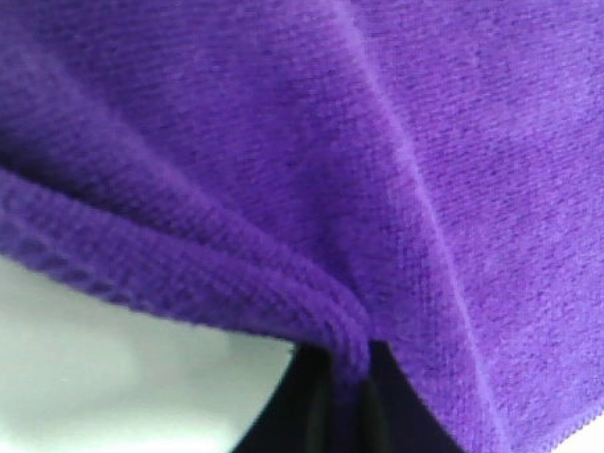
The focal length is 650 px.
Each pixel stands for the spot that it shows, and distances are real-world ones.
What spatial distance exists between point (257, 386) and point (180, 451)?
0.02m

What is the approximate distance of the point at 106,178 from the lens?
9.8cm

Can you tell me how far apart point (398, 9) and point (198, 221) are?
0.05 m

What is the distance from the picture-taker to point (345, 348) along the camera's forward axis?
0.11 m

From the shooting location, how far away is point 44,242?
0.09 metres

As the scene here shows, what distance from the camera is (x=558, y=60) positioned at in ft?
0.45

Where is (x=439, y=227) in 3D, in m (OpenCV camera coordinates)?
(0.028, 0.000, 0.130)

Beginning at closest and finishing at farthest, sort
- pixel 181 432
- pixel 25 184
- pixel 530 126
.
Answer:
pixel 25 184, pixel 181 432, pixel 530 126

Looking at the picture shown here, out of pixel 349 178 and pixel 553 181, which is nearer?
pixel 349 178

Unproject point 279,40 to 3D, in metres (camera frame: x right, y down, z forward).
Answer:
(-0.004, -0.029, 0.103)

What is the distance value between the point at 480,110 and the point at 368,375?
0.06 meters

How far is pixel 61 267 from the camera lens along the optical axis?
9.6 cm

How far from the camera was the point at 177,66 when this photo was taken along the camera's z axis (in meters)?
0.10

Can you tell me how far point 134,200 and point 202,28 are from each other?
28 millimetres

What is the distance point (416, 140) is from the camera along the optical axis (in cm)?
12.3

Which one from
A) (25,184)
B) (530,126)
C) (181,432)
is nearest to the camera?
(25,184)

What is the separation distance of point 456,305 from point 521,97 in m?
0.05

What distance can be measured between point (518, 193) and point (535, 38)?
33mm

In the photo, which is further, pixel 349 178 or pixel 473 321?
pixel 473 321

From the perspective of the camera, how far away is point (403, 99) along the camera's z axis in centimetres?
12.0

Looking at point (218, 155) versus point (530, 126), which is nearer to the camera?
point (218, 155)

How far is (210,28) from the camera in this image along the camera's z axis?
9.9 cm

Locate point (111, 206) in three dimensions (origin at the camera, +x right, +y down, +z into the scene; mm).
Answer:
(-28, -3, 100)
